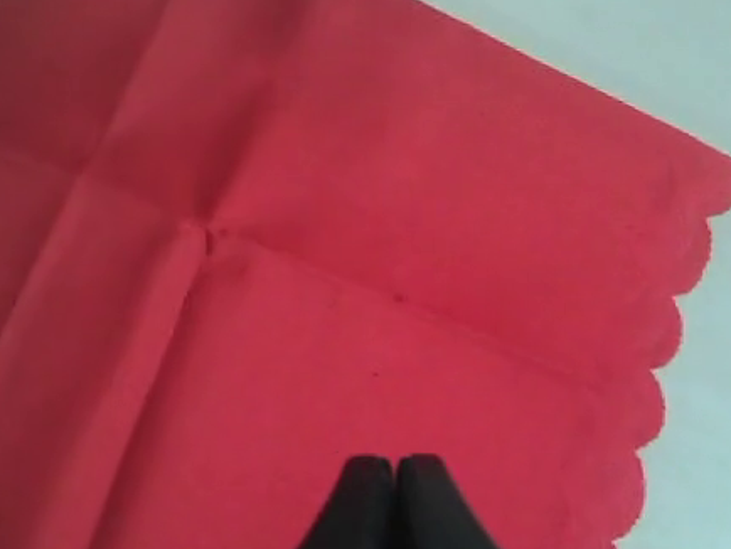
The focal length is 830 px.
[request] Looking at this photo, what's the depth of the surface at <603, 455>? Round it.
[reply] 33 centimeters
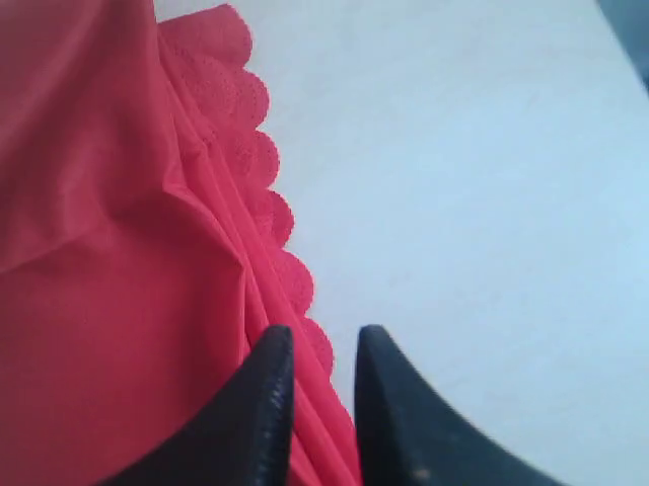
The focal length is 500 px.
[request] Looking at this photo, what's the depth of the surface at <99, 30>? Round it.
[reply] 21 centimeters
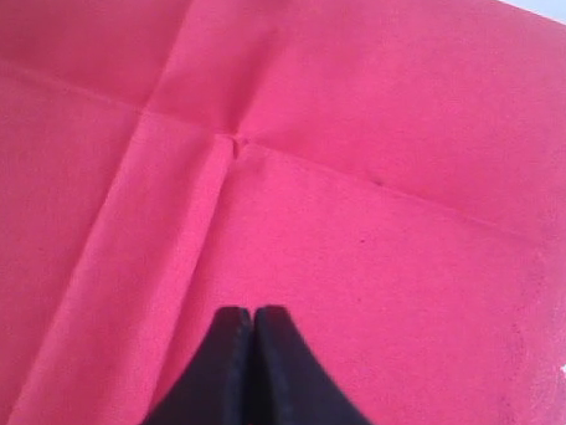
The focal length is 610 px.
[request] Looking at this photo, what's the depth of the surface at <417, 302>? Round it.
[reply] 31 centimeters
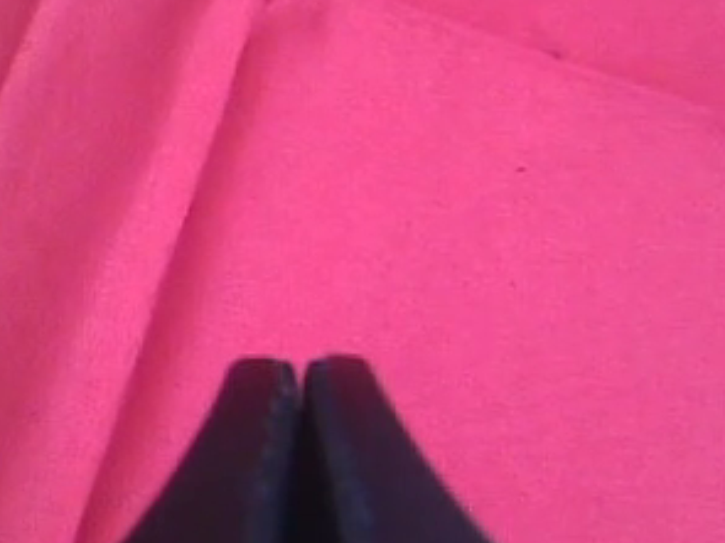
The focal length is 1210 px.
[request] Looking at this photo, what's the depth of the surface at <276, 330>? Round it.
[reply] 30 centimeters
